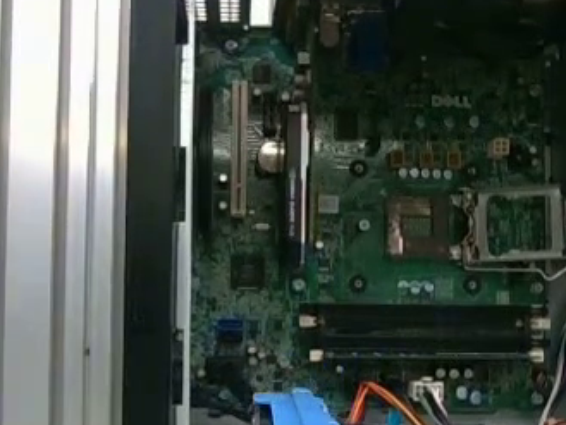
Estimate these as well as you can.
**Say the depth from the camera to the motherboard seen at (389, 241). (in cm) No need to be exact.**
44 centimetres

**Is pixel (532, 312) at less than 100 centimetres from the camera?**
yep

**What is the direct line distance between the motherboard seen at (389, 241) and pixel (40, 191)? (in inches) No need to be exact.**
9 inches

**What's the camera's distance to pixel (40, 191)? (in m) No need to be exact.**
0.45 metres

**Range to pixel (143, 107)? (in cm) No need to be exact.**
29 centimetres

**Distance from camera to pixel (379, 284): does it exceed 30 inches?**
nope

